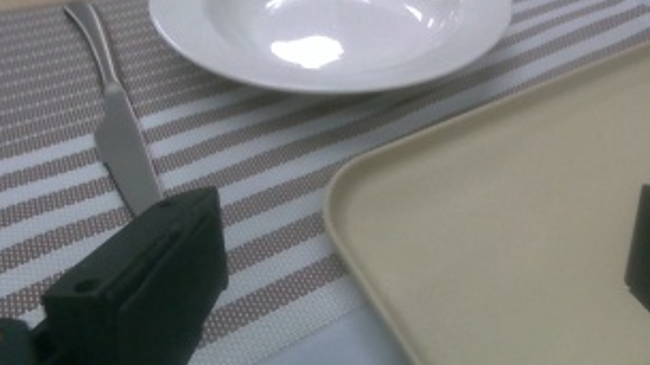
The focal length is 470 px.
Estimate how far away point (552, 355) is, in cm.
16.8
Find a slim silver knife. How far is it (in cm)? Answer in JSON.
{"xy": [120, 144], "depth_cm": 22.4}
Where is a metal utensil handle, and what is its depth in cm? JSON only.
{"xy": [80, 9], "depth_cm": 30.2}
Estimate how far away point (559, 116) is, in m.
0.25
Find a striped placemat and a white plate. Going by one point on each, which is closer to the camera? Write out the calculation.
Striped placemat: at (26, 208), depth ≈ 19.8 cm
White plate: at (347, 7), depth ≈ 31.5 cm
Comparison: 19.8 < 31.5
Answer: striped placemat
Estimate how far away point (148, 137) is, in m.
0.23
